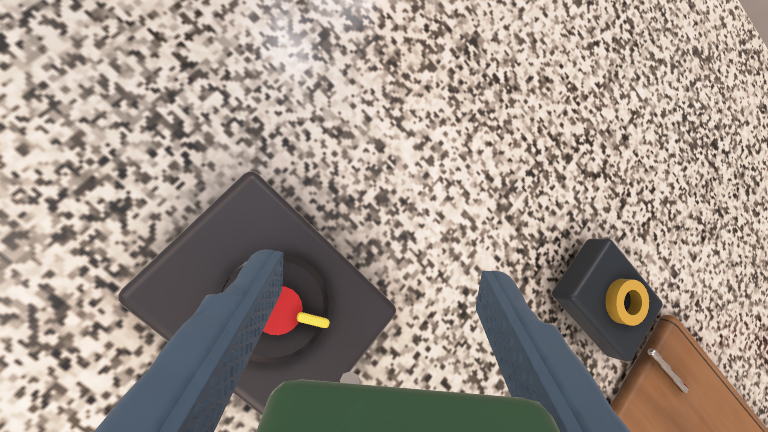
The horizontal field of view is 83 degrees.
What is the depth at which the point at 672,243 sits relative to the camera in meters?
0.429

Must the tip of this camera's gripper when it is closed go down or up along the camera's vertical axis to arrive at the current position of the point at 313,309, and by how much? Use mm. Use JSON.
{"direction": "down", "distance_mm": 28}

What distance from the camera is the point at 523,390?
0.368 feet

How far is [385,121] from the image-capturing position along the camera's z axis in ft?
1.054

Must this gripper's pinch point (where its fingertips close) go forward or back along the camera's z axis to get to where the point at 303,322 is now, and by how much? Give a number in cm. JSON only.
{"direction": "forward", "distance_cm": 6.4}

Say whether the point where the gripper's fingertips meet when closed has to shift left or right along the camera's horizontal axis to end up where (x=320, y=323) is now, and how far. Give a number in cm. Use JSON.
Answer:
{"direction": "left", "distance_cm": 3.3}

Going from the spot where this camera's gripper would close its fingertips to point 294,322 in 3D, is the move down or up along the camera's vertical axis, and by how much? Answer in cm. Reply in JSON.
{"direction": "down", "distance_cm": 3.3}

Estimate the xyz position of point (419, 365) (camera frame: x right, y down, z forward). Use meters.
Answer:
(0.026, 0.111, 0.321)

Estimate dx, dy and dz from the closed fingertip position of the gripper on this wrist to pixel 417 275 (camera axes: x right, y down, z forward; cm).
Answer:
(2.6, 2.0, 15.8)

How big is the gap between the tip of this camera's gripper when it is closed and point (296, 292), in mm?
90

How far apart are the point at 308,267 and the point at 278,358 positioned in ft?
0.170

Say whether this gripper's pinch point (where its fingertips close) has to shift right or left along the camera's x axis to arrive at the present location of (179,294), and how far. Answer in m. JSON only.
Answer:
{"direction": "left", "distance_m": 0.109}

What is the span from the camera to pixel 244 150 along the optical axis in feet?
0.928

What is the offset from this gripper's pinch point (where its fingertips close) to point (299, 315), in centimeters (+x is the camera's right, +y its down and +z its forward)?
(-4.4, 2.8, 6.3)

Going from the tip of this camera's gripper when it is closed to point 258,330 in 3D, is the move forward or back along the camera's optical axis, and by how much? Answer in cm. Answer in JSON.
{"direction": "back", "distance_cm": 3.4}

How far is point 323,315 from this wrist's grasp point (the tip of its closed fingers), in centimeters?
9.2

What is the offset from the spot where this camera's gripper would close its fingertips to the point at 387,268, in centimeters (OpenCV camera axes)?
(0.4, 1.3, 14.9)

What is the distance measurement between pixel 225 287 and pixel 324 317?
0.187 feet

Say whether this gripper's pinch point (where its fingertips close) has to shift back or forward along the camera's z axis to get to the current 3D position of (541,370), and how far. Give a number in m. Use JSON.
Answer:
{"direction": "back", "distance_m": 0.059}

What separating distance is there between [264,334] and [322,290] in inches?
1.53
